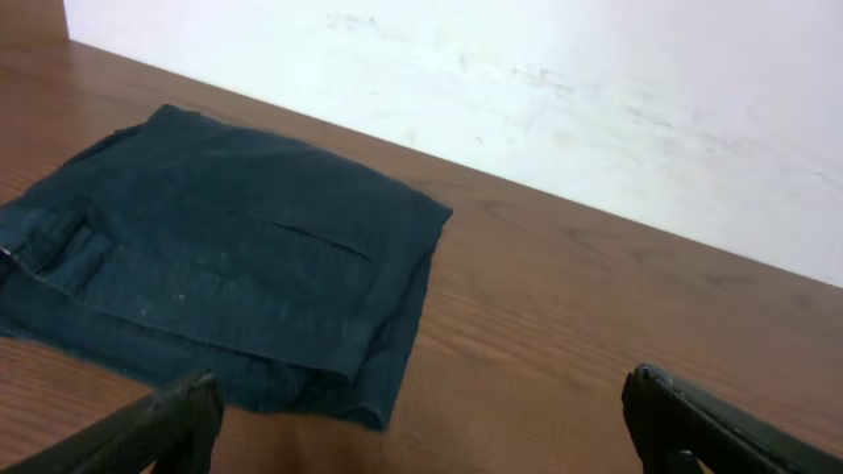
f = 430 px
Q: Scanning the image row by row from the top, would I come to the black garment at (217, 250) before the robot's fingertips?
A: yes
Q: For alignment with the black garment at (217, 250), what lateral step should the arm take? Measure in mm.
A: 130 mm to the left
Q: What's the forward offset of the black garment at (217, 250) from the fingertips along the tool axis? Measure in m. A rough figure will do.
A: approx. 0.17 m
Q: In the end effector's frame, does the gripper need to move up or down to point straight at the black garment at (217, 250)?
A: down
